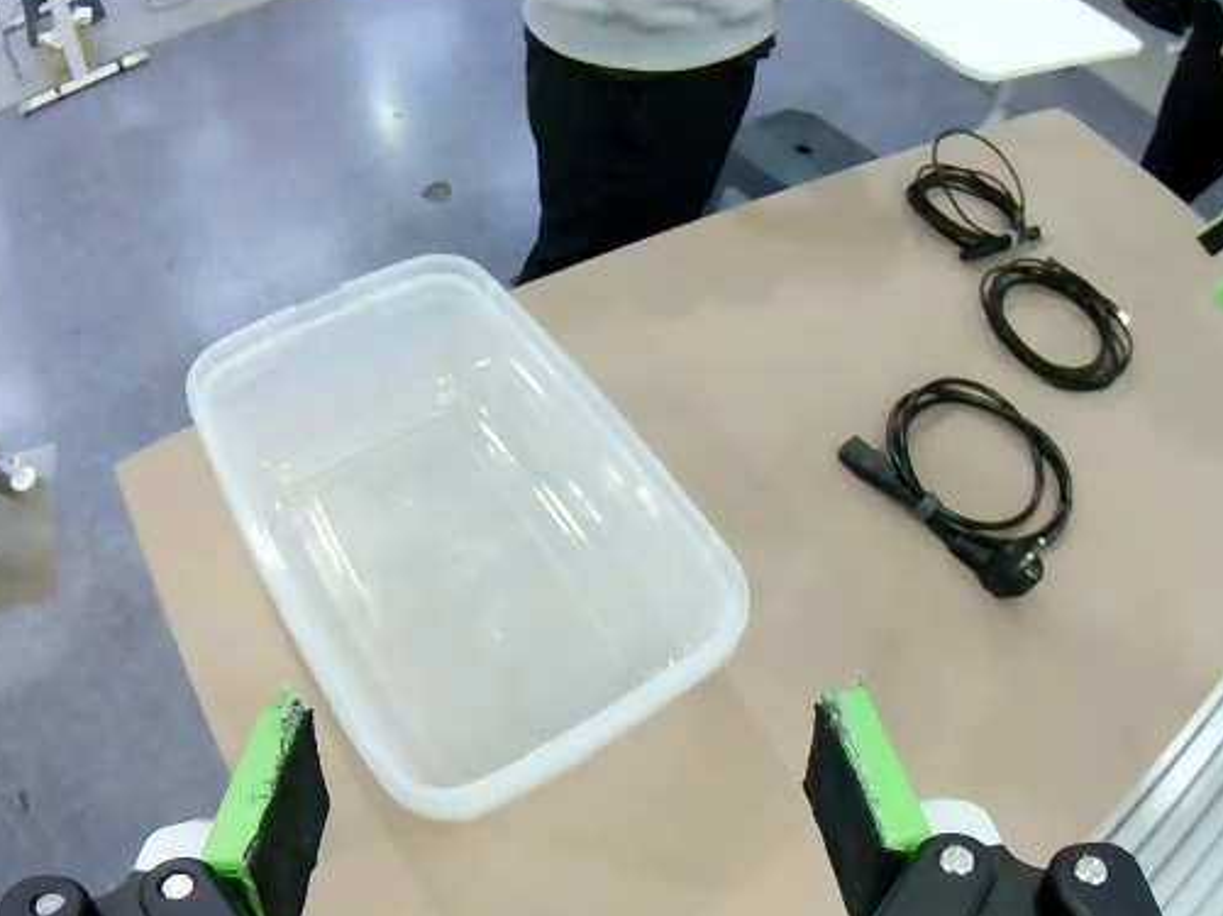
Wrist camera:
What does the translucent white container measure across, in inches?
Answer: 8.4
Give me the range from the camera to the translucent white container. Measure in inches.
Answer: 22.1
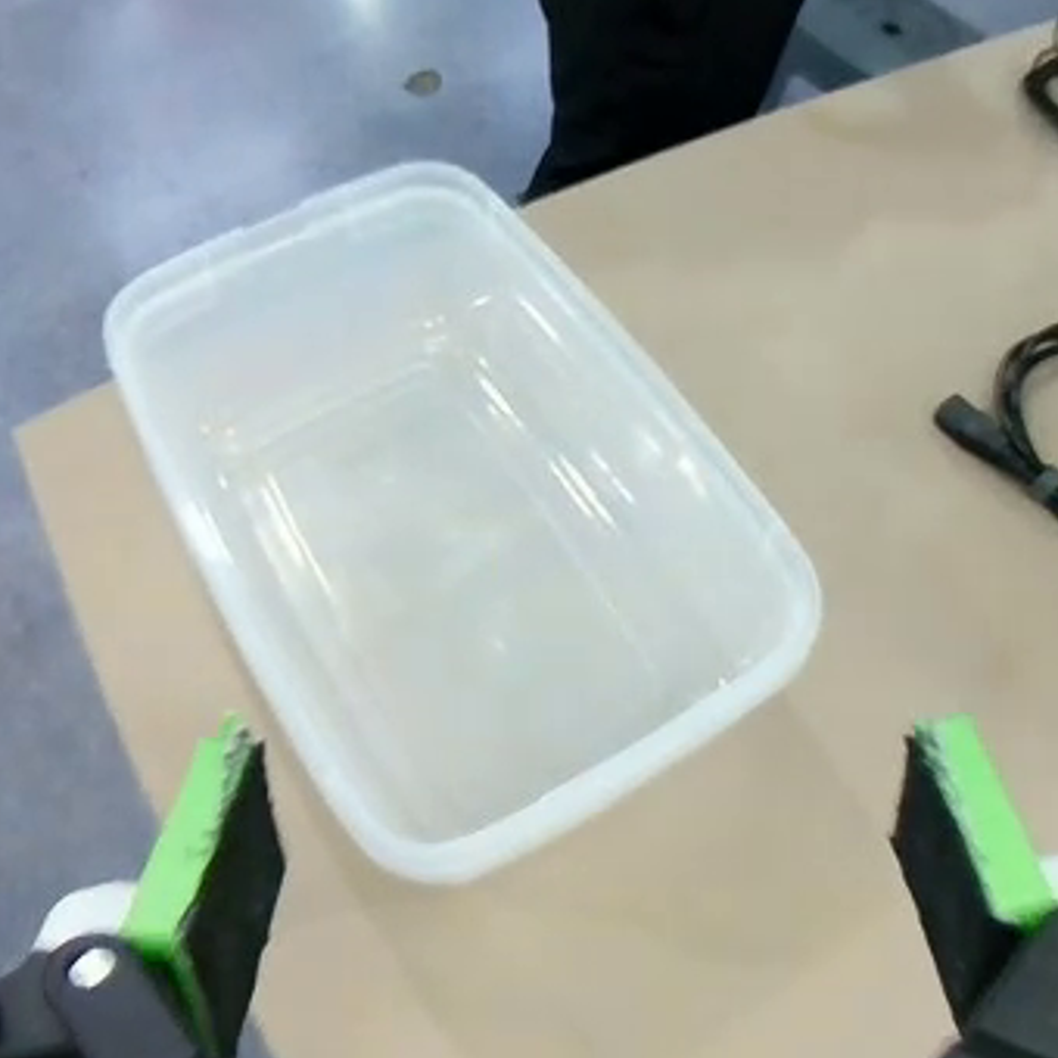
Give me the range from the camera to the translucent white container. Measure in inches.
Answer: 22.1
